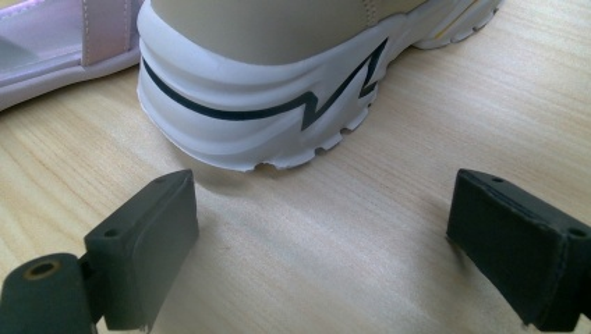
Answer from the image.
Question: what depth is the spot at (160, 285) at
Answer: That's 6.9 cm.

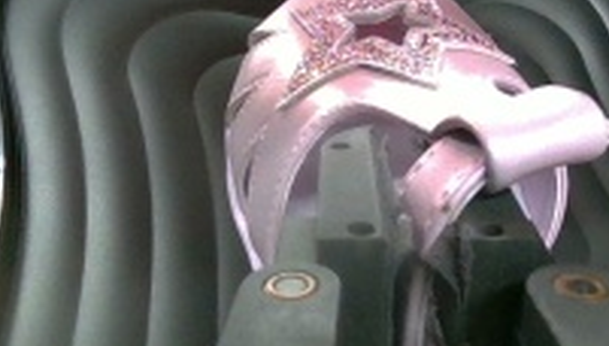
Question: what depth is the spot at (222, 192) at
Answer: That's 20.9 cm.

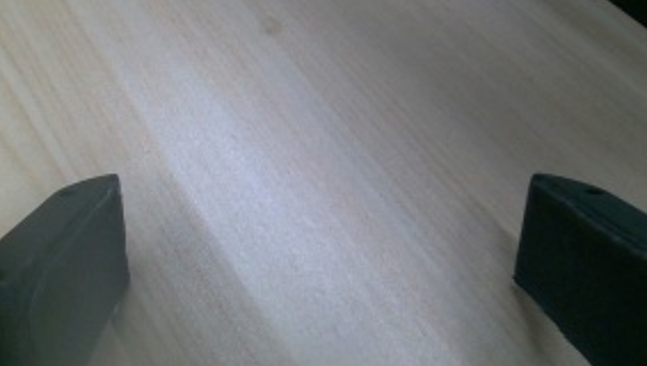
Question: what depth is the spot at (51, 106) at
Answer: That's 11.9 cm.

